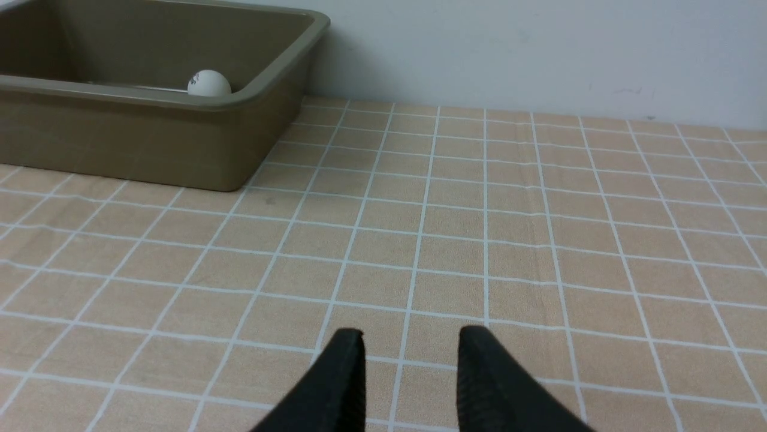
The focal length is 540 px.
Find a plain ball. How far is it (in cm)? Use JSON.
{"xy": [208, 84], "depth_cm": 51.4}
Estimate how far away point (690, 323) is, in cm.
33.0
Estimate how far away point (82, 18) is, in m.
0.55
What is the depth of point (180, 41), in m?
0.55
